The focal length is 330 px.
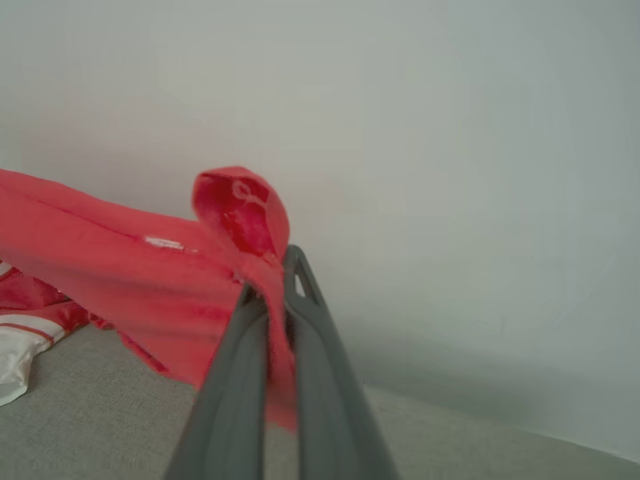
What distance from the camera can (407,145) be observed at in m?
0.260

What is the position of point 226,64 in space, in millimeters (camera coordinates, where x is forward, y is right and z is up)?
(234, -70, 132)

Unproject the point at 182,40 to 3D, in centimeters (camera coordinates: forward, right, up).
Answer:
(22.6, -10.1, 14.8)

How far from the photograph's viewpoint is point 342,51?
0.224 metres

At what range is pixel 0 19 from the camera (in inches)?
8.86

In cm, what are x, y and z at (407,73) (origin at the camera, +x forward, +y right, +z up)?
(22.9, 5.9, 11.4)

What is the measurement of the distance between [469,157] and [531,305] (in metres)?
0.181

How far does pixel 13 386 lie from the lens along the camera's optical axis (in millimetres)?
213

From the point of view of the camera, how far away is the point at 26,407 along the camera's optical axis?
205 mm

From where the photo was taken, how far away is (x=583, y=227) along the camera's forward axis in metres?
0.285

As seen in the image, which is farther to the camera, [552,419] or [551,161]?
[552,419]

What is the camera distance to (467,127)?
24.7 centimetres

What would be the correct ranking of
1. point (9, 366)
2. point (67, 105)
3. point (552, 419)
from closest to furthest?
point (9, 366) → point (67, 105) → point (552, 419)

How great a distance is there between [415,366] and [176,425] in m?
0.318

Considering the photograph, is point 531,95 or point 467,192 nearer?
point 531,95

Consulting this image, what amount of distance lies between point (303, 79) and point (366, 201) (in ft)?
0.378

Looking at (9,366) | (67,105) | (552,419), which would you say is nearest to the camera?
(9,366)

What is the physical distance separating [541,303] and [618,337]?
9.6 cm

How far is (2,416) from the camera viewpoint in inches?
7.71

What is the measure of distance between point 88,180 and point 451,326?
43.0cm

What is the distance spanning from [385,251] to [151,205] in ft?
0.812

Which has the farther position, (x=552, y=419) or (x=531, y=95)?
(x=552, y=419)

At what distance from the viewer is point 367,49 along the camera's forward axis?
22.2 centimetres
